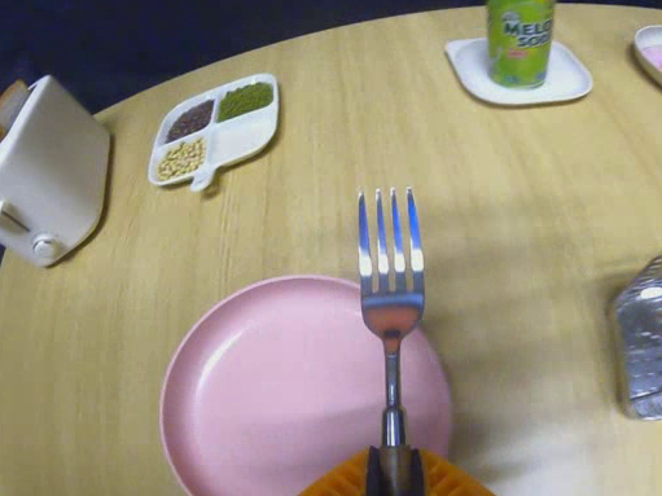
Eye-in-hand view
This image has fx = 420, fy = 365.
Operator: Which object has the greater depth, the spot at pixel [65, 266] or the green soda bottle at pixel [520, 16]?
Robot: spot at pixel [65, 266]
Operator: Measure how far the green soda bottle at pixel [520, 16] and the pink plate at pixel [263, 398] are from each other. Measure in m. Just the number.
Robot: 0.408
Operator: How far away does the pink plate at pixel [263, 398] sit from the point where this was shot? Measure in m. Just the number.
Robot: 0.283
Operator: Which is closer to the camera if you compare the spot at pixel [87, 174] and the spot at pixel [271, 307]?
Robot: spot at pixel [271, 307]
